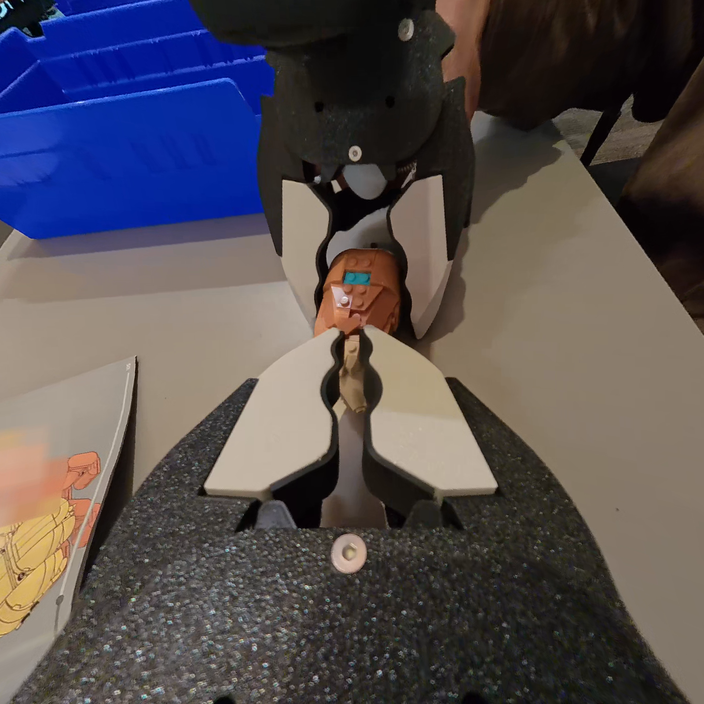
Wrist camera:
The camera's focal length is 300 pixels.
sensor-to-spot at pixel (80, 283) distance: 26.5 cm
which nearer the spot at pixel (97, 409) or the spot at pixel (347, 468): The spot at pixel (347, 468)
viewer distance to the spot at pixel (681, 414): 15.8 cm
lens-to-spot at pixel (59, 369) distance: 22.2 cm
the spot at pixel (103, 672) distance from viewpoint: 3.8 cm
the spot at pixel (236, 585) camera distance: 4.6 cm
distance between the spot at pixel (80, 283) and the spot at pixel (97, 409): 14.0 cm
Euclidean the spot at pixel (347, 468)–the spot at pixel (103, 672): 13.3 cm
